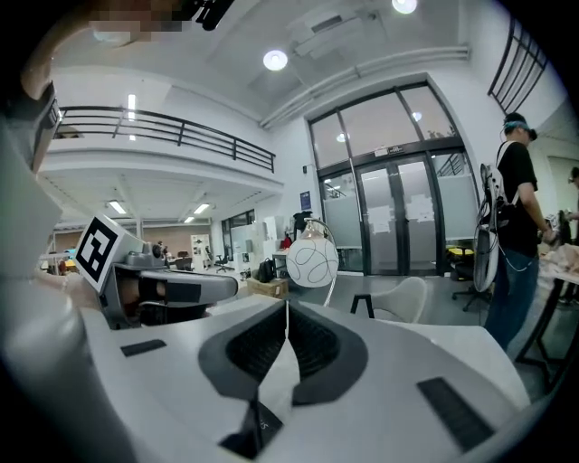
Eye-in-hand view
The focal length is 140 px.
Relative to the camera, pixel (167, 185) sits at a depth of 2396 millimeters.
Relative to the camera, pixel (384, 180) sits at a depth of 2374 millimeters.
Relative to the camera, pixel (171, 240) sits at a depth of 3998 millimeters.
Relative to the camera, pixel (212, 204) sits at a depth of 3690 millimeters.
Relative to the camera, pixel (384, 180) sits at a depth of 2389 millimeters.
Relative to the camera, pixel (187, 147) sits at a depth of 1767 millimeters.
